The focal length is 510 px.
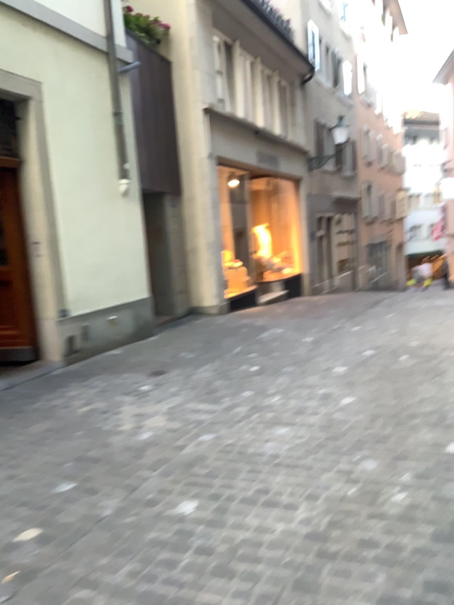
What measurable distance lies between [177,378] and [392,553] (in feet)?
10.3

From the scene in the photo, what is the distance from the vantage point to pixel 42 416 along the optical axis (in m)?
3.94

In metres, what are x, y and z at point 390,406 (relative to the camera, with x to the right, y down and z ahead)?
(1.22, 0.82, 3.77)

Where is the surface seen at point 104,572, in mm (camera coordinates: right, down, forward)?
(-503, 1141, 2092)

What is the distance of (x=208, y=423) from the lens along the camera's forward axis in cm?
370

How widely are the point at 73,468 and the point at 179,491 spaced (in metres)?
0.75

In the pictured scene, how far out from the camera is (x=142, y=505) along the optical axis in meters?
2.58

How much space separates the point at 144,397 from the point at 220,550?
233 cm

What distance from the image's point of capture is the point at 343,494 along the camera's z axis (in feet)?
8.29

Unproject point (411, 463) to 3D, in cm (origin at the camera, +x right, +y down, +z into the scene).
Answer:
(103, 93, 281)

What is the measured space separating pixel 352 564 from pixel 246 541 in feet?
1.52

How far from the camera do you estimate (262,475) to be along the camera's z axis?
9.23 ft

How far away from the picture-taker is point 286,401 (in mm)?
4090

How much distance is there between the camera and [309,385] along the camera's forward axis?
452 cm

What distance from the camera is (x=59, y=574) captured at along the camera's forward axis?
6.89 feet

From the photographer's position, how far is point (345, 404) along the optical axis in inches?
154
